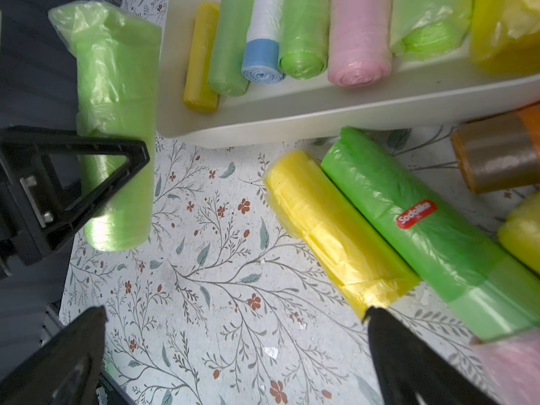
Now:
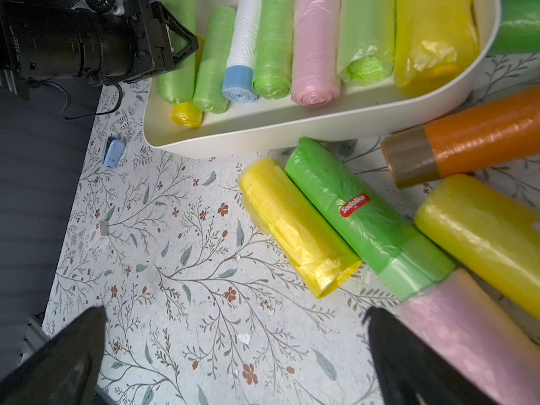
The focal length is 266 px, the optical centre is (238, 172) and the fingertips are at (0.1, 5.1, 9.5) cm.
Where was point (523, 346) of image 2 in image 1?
out of view
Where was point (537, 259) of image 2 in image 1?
out of view
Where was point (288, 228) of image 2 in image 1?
[328, 239]
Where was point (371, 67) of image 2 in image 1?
[433, 37]
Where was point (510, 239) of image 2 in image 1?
out of view
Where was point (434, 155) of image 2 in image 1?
[537, 153]
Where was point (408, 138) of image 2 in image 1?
[497, 130]
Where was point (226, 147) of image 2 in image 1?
[247, 136]
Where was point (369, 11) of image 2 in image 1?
out of view
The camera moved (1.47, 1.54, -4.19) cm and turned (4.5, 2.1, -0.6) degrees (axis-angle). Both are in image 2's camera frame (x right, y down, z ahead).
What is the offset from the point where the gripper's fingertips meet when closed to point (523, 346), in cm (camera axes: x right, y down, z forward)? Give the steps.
Match in image 1: out of view, so can't triangulate
Depth by eye ≈ 14.7 cm
Right of the camera ≈ 15.8 cm
Down from the camera ≈ 9.0 cm
Offset = (right, down, depth) - fingertips = (15.8, 9.0, 14.7) - (0.1, 5.1, 9.5) = (15.7, 3.9, 5.2) cm
If I closed now, would that point be between the fingertips? no
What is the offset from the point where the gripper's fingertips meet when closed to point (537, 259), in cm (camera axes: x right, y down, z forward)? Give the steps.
Match in image 1: out of view, so can't triangulate
Depth by eye ≈ 15.0 cm
Right of the camera ≈ 16.9 cm
Down from the camera ≈ 4.6 cm
Offset = (right, down, depth) - fingertips = (16.9, 4.6, 15.0) - (0.1, 5.1, 9.5) = (16.8, -0.5, 5.5) cm
If I closed now, would that point be between the fingertips? no
